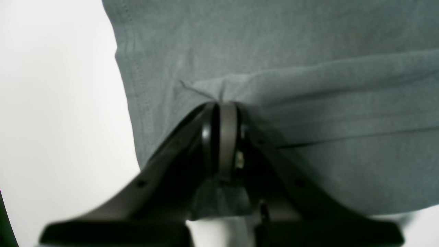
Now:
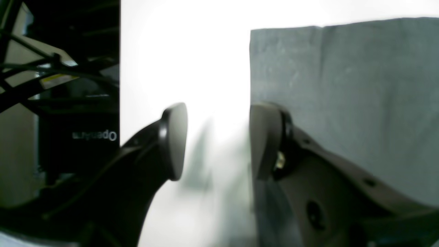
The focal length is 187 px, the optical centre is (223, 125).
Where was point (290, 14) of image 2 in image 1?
out of view
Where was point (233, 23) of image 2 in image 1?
out of view
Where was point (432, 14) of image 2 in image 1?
out of view
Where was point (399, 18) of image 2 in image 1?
out of view
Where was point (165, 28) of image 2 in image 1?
out of view
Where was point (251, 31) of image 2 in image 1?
out of view
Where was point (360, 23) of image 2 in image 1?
out of view
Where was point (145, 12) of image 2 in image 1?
out of view
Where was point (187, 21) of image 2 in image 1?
out of view
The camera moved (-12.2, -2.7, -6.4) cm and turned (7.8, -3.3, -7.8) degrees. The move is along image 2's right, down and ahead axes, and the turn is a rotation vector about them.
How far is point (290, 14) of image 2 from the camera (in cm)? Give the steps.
Same point in image 1: out of view, so can't triangulate
Estimated depth ≈ 19.5 cm
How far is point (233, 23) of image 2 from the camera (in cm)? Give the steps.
Same point in image 1: out of view, so can't triangulate
Estimated depth ≈ 21.4 cm
